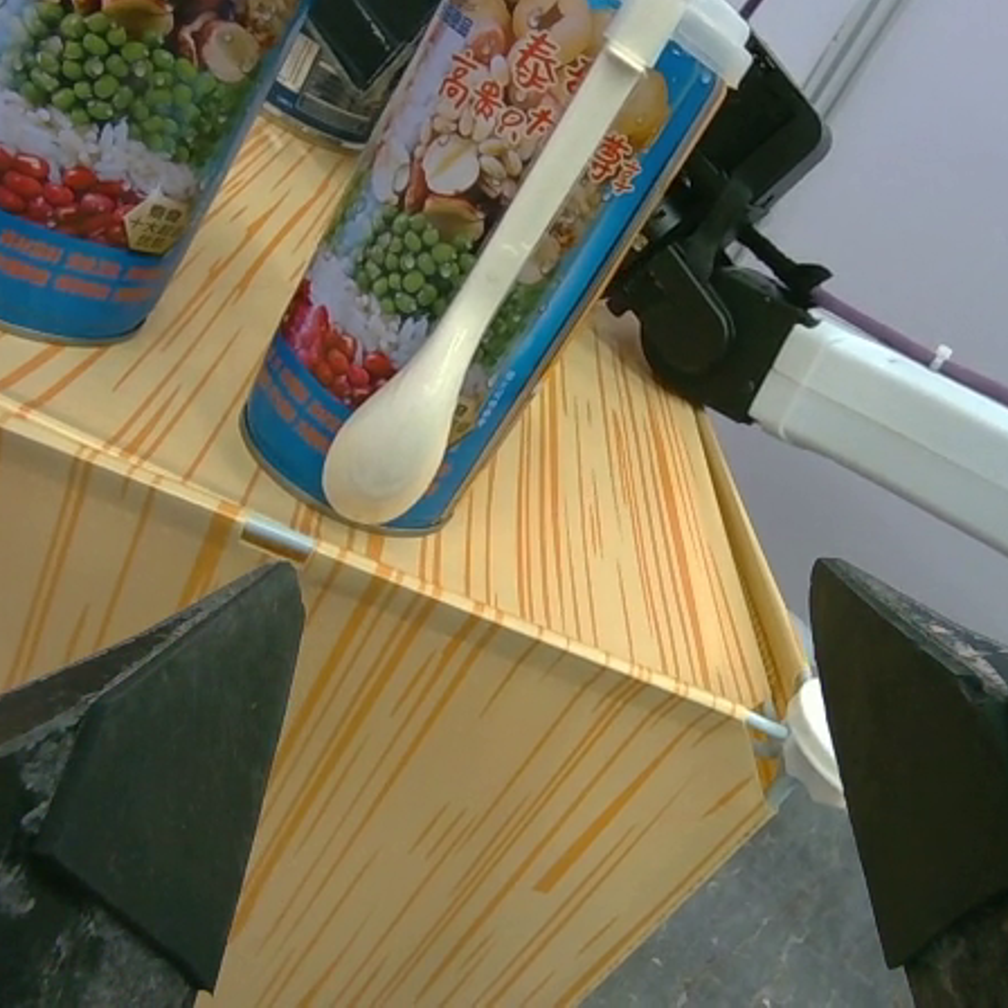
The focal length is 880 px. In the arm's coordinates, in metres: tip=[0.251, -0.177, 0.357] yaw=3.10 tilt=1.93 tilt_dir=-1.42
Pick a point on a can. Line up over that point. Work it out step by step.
Can: pixel (84, 106)
Spot straight below the gripper: (428, 780)
Error right in the picture ≈ -0.118 m
Error up in the picture ≈ 0.072 m
Picture right, in the arm's axes = (cos(yaw), sin(yaw)) = (cos(3.10), sin(3.10)) = (-0.999, 0.042)
Picture up, in the arm's axes = (-sin(yaw), cos(yaw)) = (-0.042, -0.999)
Move = error right × picture right + error up × picture up = -0.118 × (-0.999, 0.042) + 0.072 × (-0.042, -0.999) = (0.115, -0.077) m
New position = tip + move = (0.251, -0.177) + (0.115, -0.077) = (0.366, -0.254) m
Length of the move = √(0.115² + (-0.077)²) = 0.138 m
Lined up to begin with (within 0.02 m)? 0.138 ≥ 0.02, so no
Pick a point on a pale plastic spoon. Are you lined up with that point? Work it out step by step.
Pale plastic spoon: pixel (388, 451)
Spot straight below the gripper: (428, 780)
Error right in the picture ≈ -0.032 m
Error up in the picture ≈ 0.052 m
Picture right, in the arm's axes = (cos(yaw), sin(yaw)) = (cos(3.10), sin(3.10)) = (-0.999, 0.042)
Picture up, in the arm's axes = (-sin(yaw), cos(yaw)) = (-0.042, -0.999)
Move = error right × picture right + error up × picture up = -0.032 × (-0.999, 0.042) + 0.052 × (-0.042, -0.999) = (0.030, -0.053) m
New position = tip + move = (0.251, -0.177) + (0.030, -0.053) = (0.281, -0.230) m
Length of the move = √(0.030² + (-0.053)²) = 0.061 m
Lined up (within 0.02 m)? 0.061 ≥ 0.02, so no
